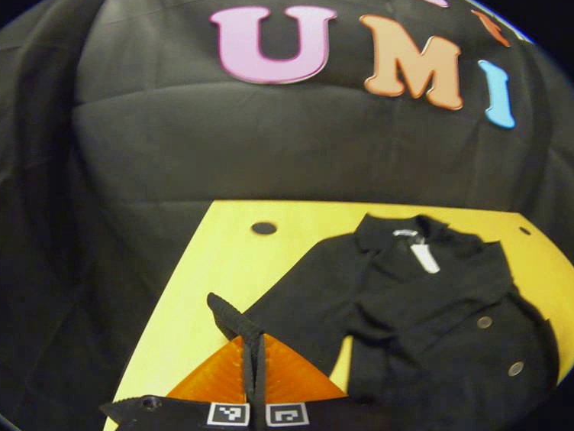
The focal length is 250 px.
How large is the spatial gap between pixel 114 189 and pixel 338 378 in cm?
71.2

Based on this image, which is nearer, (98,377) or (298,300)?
(298,300)

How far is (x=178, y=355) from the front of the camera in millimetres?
208

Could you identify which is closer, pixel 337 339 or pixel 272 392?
pixel 272 392

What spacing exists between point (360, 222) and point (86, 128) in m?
0.771

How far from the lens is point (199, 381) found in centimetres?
7.7

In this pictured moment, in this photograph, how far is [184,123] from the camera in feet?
1.708

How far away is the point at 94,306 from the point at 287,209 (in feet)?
1.930

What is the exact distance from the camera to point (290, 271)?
34.3 centimetres

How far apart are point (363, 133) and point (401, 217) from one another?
25.4 cm

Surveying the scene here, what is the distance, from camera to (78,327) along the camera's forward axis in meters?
0.355

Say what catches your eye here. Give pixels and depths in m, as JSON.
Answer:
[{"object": "yellow wooden table", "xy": [211, 260], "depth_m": 0.376}, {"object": "black buttoned knit cardigan", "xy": [440, 321], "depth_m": 0.233}]

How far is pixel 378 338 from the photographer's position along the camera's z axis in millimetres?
226

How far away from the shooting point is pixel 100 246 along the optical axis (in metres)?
0.534

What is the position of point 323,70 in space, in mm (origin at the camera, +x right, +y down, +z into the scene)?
(101, -401, 488)

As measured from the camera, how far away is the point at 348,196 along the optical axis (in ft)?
2.097

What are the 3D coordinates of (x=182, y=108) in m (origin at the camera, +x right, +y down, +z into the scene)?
(-0.246, -0.308, 0.504)

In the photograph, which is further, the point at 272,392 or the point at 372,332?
the point at 372,332
